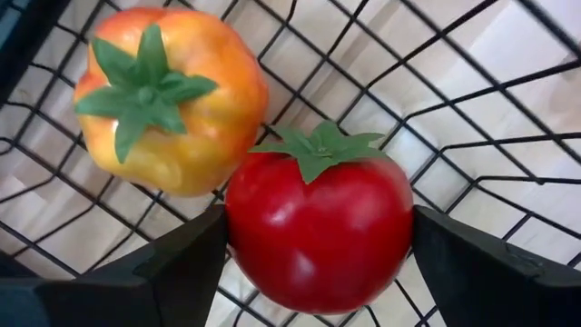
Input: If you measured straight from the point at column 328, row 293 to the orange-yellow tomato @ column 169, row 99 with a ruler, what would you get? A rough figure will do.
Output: roughly 0.08m
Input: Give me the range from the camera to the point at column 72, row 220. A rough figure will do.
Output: roughly 0.17m
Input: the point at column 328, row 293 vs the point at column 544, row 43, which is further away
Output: the point at column 544, row 43
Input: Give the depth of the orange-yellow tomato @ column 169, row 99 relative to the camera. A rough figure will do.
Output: roughly 0.10m
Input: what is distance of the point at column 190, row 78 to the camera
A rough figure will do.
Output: roughly 0.10m
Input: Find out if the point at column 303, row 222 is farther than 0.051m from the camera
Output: yep
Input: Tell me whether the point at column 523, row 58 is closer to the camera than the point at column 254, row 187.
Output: nope
